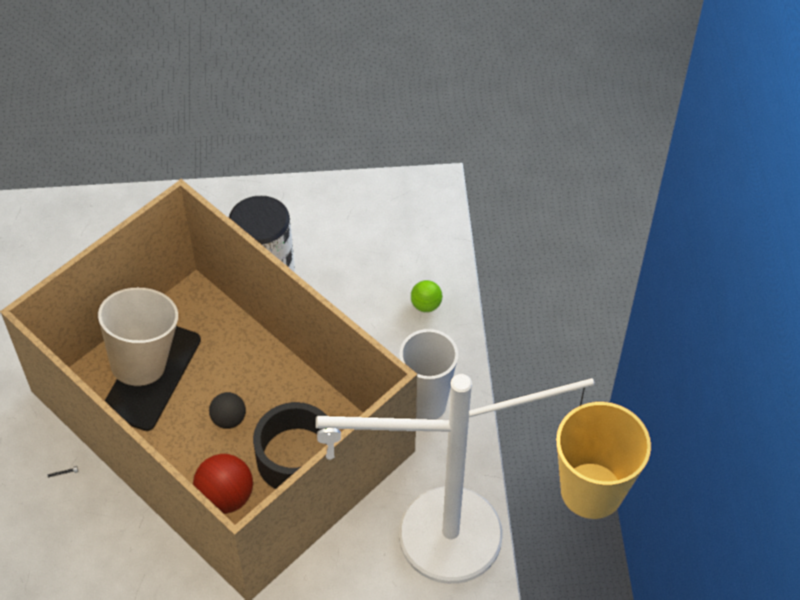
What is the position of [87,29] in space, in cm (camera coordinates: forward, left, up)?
(315.5, 66.4, 57.5)

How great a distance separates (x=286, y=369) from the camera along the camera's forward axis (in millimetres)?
1771

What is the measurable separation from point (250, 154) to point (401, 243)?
44.96 inches

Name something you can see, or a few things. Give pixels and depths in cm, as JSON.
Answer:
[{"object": "cup", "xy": [600, 456], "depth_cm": 149.9}]

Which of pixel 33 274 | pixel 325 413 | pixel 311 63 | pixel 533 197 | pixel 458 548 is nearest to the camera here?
pixel 458 548

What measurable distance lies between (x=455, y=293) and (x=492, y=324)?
902 mm

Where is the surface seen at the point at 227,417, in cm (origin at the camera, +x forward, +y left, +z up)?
(169.4, 19.7, -13.4)

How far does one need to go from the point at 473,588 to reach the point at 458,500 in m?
0.12

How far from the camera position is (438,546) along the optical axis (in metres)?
1.63

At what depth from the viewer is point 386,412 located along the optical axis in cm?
157.2

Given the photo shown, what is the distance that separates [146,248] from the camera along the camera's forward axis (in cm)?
174.2

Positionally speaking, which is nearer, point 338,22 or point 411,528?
point 411,528

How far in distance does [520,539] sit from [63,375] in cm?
111.2

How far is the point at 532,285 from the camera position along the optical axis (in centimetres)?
278.3

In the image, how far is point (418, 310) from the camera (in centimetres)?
181.2

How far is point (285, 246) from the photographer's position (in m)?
1.78

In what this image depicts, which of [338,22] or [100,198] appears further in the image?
[338,22]

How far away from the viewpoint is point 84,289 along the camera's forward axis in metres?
1.70
